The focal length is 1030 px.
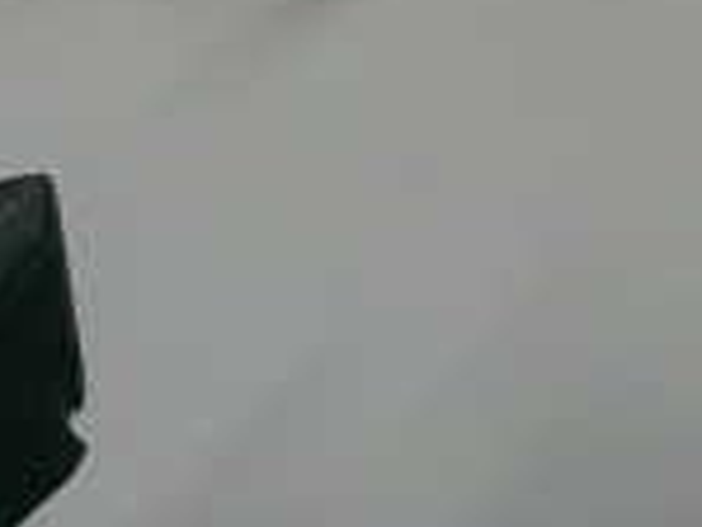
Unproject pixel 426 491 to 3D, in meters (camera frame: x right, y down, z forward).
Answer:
(0.012, 0.034, 0.154)

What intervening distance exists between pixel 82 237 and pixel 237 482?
7.5 centimetres

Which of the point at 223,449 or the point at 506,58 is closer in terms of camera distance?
the point at 223,449

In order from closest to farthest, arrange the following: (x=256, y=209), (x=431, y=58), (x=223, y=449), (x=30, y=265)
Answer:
1. (x=30, y=265)
2. (x=223, y=449)
3. (x=256, y=209)
4. (x=431, y=58)

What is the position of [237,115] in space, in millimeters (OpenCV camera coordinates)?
(-25, -33, 234)

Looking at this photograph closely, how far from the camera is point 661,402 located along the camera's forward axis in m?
0.155

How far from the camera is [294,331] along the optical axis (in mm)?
184

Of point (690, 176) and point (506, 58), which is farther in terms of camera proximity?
point (506, 58)

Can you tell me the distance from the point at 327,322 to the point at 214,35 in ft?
0.351

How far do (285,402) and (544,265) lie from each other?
0.168 feet

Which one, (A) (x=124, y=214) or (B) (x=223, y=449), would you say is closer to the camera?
(B) (x=223, y=449)

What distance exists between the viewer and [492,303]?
0.177 meters

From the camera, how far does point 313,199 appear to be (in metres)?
0.208

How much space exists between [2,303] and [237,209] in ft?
0.413

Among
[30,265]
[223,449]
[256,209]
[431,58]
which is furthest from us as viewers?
[431,58]

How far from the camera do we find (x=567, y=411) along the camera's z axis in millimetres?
158

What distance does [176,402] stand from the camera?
0.586 ft

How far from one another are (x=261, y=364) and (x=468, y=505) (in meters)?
0.048

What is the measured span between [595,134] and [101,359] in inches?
4.10

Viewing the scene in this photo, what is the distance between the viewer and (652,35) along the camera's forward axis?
22.1cm

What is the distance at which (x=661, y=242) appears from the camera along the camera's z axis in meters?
0.178

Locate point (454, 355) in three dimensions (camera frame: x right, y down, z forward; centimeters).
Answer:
(1.8, 1.5, 17.1)

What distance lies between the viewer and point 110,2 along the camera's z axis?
0.285 m
